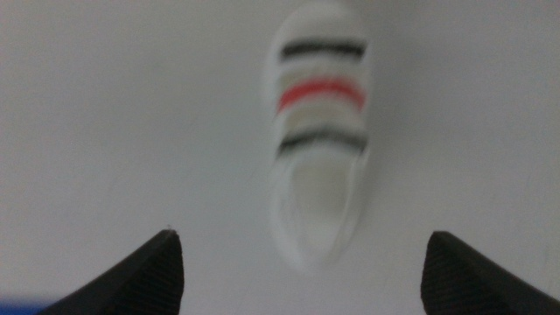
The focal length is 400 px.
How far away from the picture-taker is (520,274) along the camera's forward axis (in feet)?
0.760

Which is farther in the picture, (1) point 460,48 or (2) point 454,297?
(1) point 460,48

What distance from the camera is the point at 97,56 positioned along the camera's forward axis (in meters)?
0.228

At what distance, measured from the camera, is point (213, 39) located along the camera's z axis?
0.747 ft

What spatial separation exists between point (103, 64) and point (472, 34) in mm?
211

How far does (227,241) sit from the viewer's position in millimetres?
232

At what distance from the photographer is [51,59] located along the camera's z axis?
0.746ft

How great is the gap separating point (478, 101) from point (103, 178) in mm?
220

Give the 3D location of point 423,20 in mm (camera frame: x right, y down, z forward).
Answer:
(82, -77, 226)

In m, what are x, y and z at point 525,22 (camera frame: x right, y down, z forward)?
(0.139, -0.076, 0.226)

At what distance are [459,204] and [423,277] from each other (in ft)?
0.420

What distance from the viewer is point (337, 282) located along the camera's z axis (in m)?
0.233

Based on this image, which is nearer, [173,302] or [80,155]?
[173,302]

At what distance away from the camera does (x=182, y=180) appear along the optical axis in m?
0.231

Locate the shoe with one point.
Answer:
[319, 131]

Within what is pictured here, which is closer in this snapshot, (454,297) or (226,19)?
(454,297)

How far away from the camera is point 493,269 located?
0.305 feet

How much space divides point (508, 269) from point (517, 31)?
13.6 centimetres
